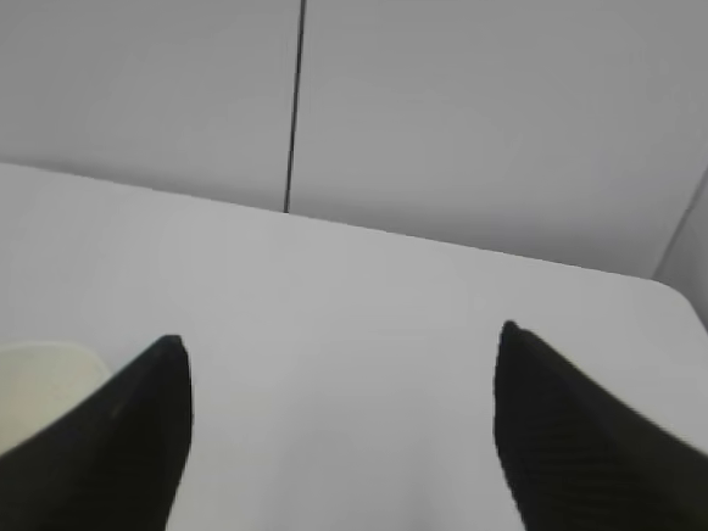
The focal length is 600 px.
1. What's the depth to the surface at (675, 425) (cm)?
41.8 cm or so.
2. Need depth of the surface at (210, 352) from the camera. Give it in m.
0.414 m, roughly.
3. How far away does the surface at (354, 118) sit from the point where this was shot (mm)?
Somewhere near 552 mm.
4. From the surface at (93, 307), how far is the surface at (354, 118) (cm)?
Best guess: 27.8 cm.
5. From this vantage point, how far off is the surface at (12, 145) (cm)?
I'd say 58.7 cm.
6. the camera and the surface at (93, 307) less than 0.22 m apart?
no
